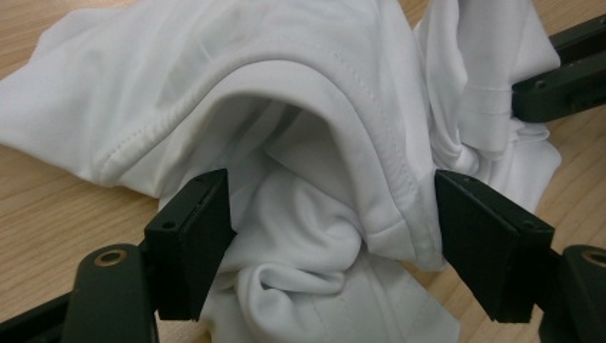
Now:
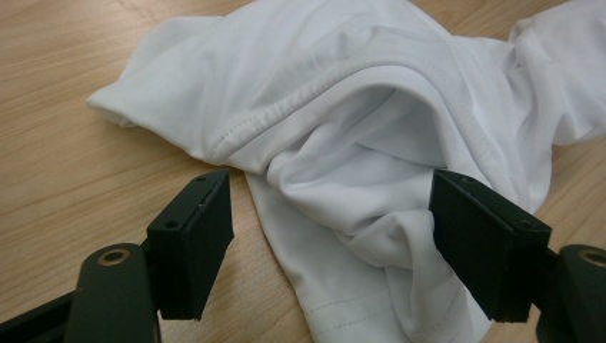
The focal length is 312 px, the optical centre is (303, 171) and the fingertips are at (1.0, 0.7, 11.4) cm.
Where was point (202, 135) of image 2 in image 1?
[89, 152]
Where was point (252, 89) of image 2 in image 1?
[148, 93]
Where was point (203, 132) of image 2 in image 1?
[90, 148]
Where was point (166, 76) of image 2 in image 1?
[45, 83]
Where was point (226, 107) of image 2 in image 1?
[120, 117]
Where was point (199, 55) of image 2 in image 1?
[82, 55]
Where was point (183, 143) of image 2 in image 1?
[65, 163]
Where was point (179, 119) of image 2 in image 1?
[57, 135]
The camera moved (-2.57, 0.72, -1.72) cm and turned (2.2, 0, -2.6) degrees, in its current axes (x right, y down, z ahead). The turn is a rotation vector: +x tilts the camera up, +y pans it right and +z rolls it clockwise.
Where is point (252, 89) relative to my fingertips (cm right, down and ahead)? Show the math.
Match in image 1: (148, 93)
Lens distortion: small
With the camera's turn undone = (148, 93) rotated by (-2.2, 0, 2.6) degrees = (153, 99)
Parallax in x = 153 - 252 = -99 px
Pixels from centre = 153 - 303 = -150 px
Depth = (focal length × move right - pixels from centre × move ahead) / parallax = (312 × (-2.57) - (-150) × (-1.72)) / (-99) = (-801.84 - 258) / (-99) = -1059.84 / (-99) = 10.7 cm
Right of the camera = (x - centre x) × depth / focal length = (252 - 303) × 10.7 / 312 = -1.7 cm
Down from the camera = (y - centre y) × depth / focal length = (89 - 171) × 10.7 / 312 = -2.8 cm
From the fingertips = (right, down, depth) - fingertips = (-1.7, -2.8, 10.7) - (1.0, 0.7, 11.4) = (-2.7, -3.5, -0.7) cm
Is that point where the fingertips would close? no
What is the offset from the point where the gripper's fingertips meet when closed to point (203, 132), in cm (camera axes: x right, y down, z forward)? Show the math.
Match in image 1: (90, 148)
Lens distortion: small
With the camera's turn undone = (90, 148) rotated by (-2.2, 0, 2.6) degrees = (92, 150)
Parallax in x = 92 - 203 = -111 px
Pixels from centre = 92 - 303 = -211 px
Depth = (focal length × move right - pixels from centre × move ahead) / parallax = (312 × (-2.57) - (-211) × (-1.72)) / (-111) = (-801.84 - 362.92) / (-111) = -1164.76 / (-111) = 10.5 cm
Right of the camera = (x - centre x) × depth / focal length = (203 - 303) × 10.5 / 312 = -3.4 cm
Down from the camera = (y - centre y) × depth / focal length = (132 - 171) × 10.5 / 312 = -1.3 cm
From the fingertips = (right, down, depth) - fingertips = (-3.4, -1.3, 10.5) - (1.0, 0.7, 11.4) = (-4.4, -2.0, -0.9) cm
Is that point where the fingertips would close? no
